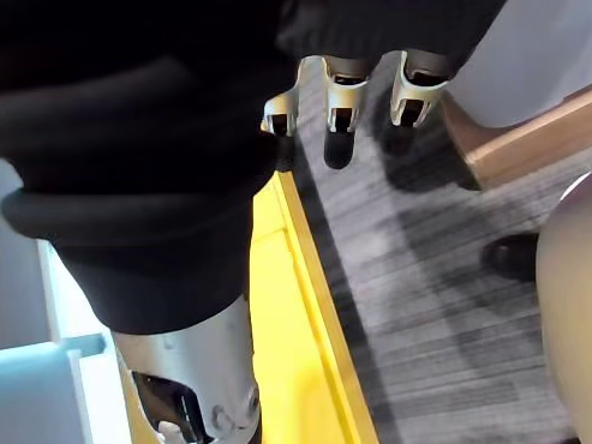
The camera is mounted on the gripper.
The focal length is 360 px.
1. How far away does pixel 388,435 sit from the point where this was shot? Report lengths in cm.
60.5 cm.
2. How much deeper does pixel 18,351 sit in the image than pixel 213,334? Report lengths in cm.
78.3 cm.
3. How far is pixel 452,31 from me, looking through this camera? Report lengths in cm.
6.6 cm.
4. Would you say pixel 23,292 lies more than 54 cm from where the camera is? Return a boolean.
True
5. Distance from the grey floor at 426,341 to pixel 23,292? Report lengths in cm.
103.7 cm.
